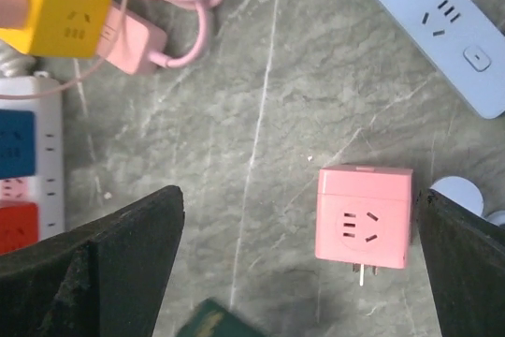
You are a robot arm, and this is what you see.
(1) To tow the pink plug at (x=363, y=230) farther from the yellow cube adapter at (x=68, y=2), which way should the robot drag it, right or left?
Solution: right
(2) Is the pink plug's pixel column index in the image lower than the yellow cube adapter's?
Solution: no
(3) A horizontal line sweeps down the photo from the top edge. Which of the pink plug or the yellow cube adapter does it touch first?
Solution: the yellow cube adapter
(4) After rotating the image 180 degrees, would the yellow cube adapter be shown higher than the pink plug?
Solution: no
